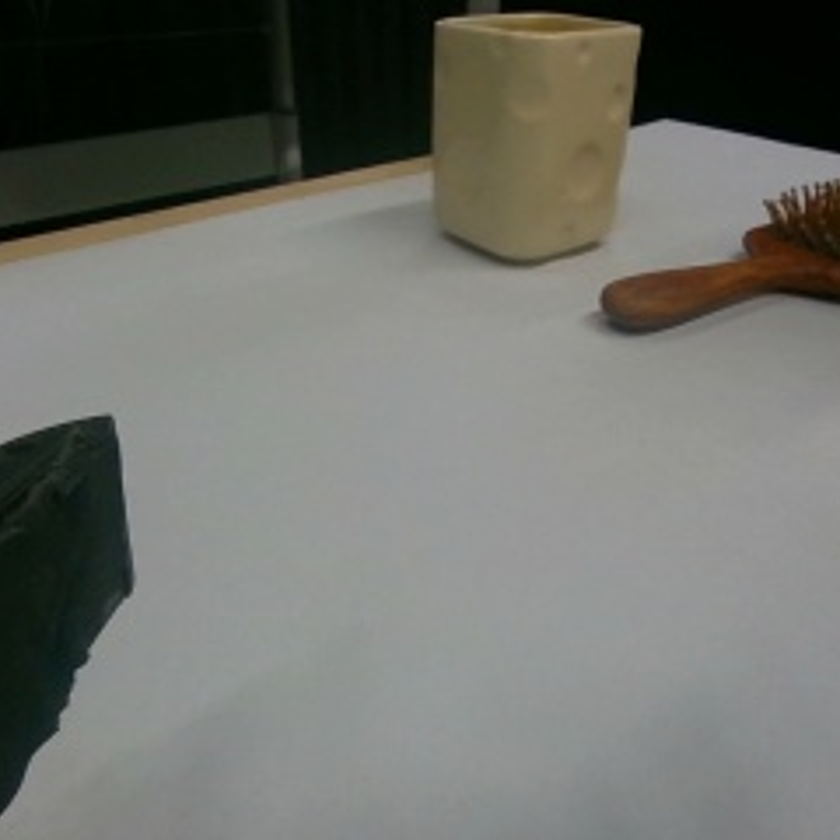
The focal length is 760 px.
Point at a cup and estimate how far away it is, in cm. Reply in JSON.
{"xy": [537, 68], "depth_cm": 34.3}
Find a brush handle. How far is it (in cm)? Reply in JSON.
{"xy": [649, 302], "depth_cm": 32.4}
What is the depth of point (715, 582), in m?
0.205
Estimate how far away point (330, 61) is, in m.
1.872
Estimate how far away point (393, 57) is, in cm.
198.8
